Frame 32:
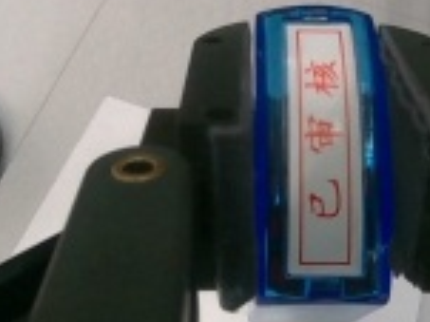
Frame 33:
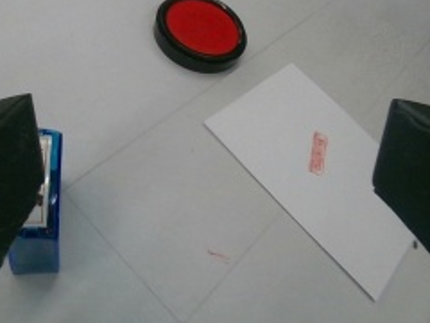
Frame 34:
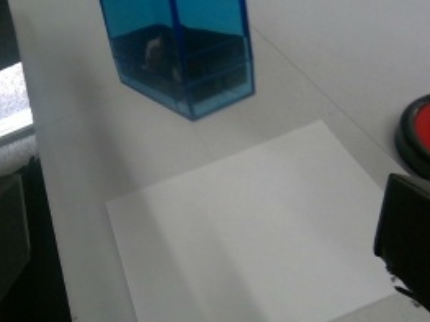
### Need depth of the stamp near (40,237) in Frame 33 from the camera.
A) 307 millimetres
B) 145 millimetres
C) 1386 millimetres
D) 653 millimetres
B

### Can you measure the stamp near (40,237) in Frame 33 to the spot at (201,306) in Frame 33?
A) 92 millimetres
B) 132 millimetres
A

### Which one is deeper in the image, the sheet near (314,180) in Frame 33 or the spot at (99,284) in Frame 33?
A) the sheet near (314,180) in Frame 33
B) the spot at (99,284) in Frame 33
A

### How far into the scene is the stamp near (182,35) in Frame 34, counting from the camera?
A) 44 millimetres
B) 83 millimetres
B

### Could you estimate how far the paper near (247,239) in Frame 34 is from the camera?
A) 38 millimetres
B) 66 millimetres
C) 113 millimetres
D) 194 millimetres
D

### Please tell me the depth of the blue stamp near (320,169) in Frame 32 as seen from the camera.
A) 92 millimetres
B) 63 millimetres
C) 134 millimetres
A

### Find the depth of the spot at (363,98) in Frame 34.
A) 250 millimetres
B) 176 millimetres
A

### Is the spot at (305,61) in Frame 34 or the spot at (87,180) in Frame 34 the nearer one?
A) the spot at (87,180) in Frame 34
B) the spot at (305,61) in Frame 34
A

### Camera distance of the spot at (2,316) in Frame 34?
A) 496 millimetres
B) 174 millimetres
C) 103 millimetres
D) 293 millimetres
B

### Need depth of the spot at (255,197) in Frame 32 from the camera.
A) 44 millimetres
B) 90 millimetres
B

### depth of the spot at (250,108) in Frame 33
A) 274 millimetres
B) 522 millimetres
A

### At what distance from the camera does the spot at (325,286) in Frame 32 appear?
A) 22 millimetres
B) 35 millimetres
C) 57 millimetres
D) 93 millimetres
D

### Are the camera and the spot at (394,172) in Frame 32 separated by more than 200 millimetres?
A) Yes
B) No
B

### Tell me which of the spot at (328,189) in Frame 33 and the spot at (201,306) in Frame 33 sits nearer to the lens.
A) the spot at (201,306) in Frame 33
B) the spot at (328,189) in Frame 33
A

